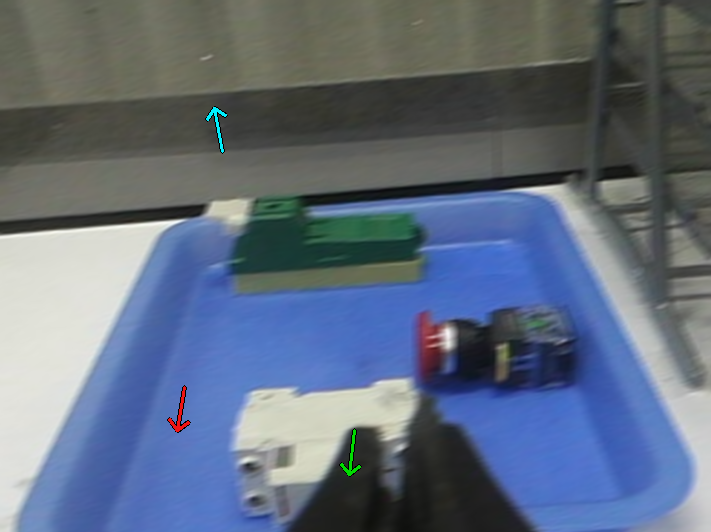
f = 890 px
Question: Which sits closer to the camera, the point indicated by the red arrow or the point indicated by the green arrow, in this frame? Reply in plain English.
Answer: The point indicated by the green arrow.

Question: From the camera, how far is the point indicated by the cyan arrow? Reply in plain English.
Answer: Around 66.2 cm.

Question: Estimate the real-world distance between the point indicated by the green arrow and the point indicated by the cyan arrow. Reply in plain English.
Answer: Best guess: 58.4 cm.

